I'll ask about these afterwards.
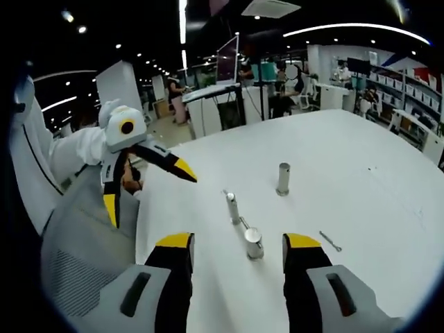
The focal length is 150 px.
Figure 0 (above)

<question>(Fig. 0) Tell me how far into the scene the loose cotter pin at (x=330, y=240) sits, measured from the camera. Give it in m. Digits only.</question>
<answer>0.17</answer>
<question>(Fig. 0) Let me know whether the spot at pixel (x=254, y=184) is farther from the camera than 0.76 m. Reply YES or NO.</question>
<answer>NO</answer>
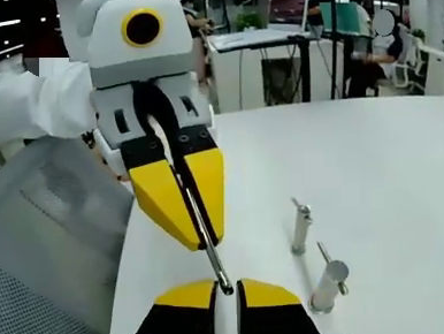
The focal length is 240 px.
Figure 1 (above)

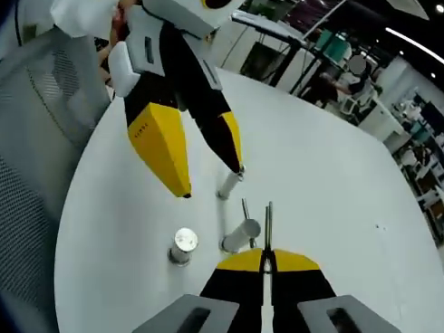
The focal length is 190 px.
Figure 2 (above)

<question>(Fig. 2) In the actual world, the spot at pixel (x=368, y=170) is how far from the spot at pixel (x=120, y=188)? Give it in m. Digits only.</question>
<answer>0.65</answer>
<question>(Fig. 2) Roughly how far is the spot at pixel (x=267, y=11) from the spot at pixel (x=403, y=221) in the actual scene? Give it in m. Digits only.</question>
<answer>3.57</answer>
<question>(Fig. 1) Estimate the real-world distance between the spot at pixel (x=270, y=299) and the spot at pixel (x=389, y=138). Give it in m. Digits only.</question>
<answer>0.48</answer>
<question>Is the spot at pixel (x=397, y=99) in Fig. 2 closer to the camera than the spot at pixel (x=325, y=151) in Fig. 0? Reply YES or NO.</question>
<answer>NO</answer>
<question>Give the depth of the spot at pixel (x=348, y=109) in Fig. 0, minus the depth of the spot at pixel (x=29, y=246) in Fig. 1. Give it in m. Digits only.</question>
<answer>2.24</answer>
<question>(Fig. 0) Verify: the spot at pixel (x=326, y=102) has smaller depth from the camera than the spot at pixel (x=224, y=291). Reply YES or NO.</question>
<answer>NO</answer>
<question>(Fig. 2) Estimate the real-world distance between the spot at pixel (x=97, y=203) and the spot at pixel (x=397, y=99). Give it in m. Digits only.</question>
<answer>5.73</answer>
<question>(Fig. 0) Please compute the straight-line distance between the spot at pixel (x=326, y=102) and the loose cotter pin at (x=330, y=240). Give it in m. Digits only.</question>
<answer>3.30</answer>
